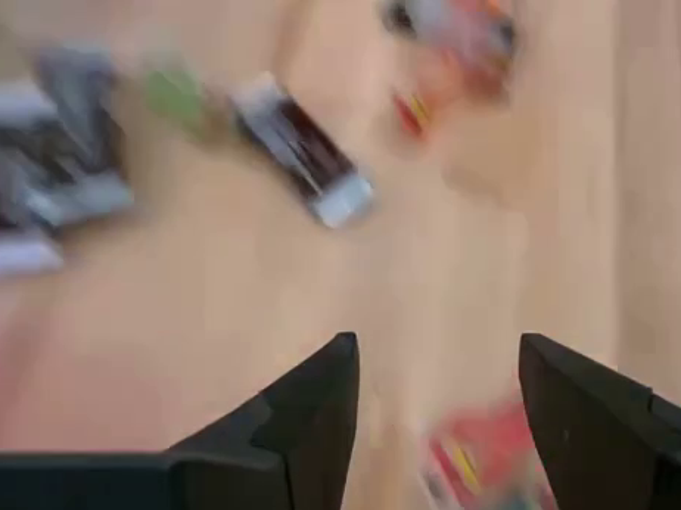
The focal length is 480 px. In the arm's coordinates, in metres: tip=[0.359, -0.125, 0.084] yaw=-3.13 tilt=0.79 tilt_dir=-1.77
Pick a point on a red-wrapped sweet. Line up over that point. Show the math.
Red-wrapped sweet: at (482, 465)
Where the gripper would land: (379, 406)
Gap right in the image ≈ 0.038 m
Gap up in the image ≈ -0.022 m
Image right, in the arm's axes = (cos(yaw), sin(yaw)) = (cos(-3.13), sin(-3.13)) = (-1.000, -0.012)
Image up, in the arm's axes = (-sin(yaw), cos(yaw)) = (0.012, -1.000)
Move = gap right × image right + gap up × image up = 0.038 × (-1.000, -0.012) + (-0.022) × (0.012, -1.000) = (-0.038, 0.022) m
Target = tip + move = (0.359, -0.125) + (-0.038, 0.022) = (0.321, -0.103) m
Length of the move = √((-0.038)² + 0.022²) = 0.044 m
Lined up before the move (within 0.02 m)? 0.044 ≥ 0.02, so no
